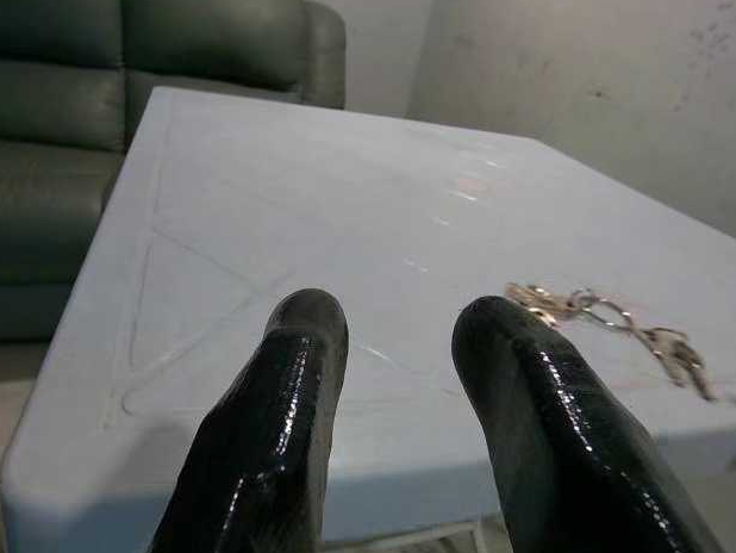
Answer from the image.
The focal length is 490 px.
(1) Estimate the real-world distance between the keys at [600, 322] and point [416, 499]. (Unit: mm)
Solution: 215 millimeters
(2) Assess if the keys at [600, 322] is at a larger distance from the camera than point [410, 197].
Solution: no
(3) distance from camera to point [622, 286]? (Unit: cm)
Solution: 41.4 centimeters
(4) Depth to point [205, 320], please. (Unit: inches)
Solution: 10.2 inches
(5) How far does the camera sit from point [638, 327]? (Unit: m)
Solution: 0.352 meters
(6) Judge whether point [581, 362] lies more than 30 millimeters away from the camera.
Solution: yes
